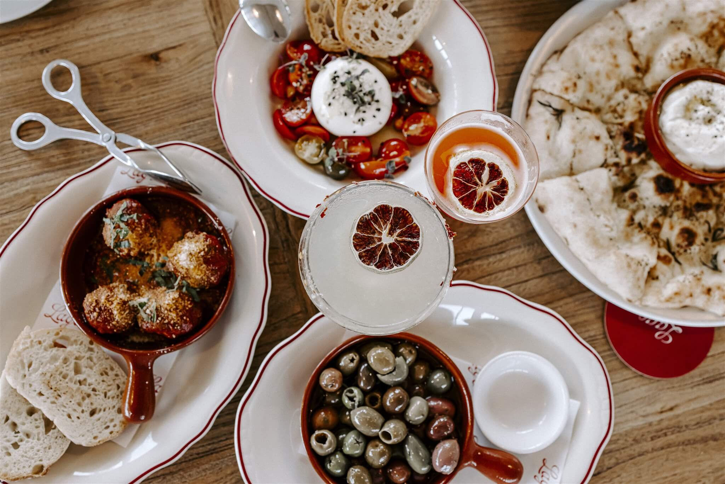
the crusty bread slice at 69,383 aperture needed (cm): 7
the red coaster long side (cm): 10
the crusty bread slice at 69,383 real-world length (cm): 12
distance camera to the red coaster (cm): 58
the white paper napkin at 63,316 size along longest axis (cm): 24
true length of the metal serving tongs (cm): 17
